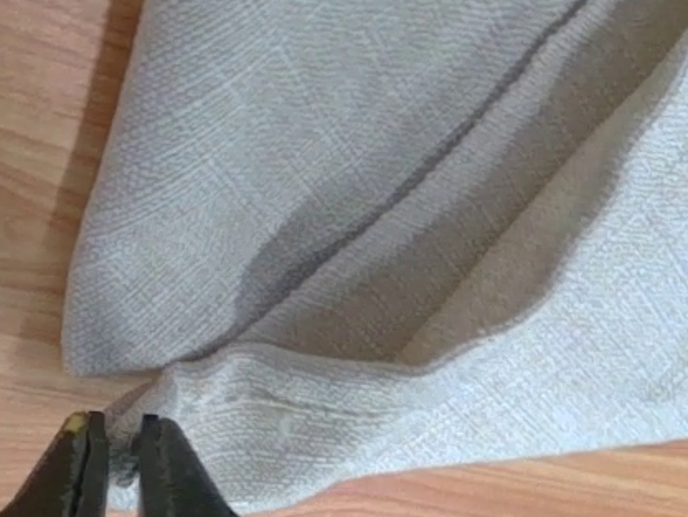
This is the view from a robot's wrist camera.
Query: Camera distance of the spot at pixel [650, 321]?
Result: 19.2 cm
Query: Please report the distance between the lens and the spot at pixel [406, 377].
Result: 17.4 cm
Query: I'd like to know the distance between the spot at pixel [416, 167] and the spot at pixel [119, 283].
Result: 4.8 cm
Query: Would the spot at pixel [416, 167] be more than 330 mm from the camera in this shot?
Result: no
